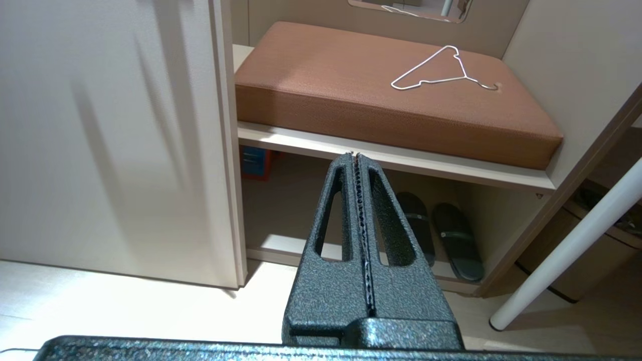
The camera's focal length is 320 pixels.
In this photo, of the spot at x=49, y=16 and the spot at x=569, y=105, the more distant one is the spot at x=569, y=105.
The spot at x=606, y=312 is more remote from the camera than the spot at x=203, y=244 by 17 cm.
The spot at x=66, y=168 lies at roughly 63 cm from the camera.
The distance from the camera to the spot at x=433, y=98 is 67 cm.
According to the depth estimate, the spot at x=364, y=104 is 64 cm from the camera.
